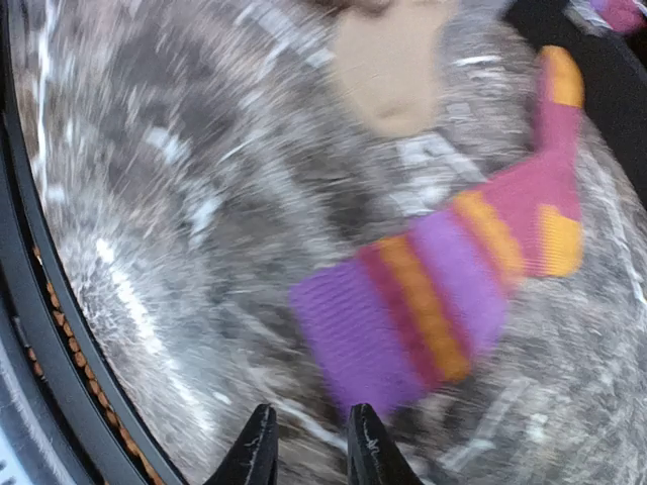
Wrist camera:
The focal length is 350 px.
Q: Estimate the true distance between the surface at (x=488, y=197) and the surface at (x=335, y=101).
A: 4.2 inches
Q: How far into the scene is the surface at (x=65, y=101), counting from the camera?
A: 6.8 inches
Q: Which is the closer of the two, the surface at (x=488, y=197) or the surface at (x=66, y=338)?
A: the surface at (x=66, y=338)
Q: Tell me the distance from the viewpoint to the surface at (x=479, y=246).
A: 6.9 inches
Q: Who's closer to the camera, the surface at (x=335, y=101) or the surface at (x=336, y=334)?
A: the surface at (x=336, y=334)
